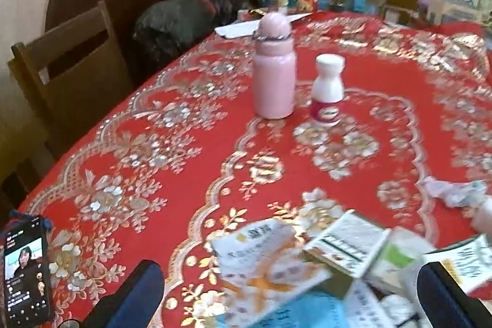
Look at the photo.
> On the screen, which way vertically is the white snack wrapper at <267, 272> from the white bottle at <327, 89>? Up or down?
down
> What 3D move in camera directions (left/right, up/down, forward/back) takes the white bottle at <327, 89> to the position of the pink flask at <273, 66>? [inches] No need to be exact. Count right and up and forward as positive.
[-3, 1, -1]
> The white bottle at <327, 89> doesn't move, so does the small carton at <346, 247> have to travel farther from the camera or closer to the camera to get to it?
farther
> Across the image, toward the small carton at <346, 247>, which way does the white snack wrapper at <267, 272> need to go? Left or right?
right
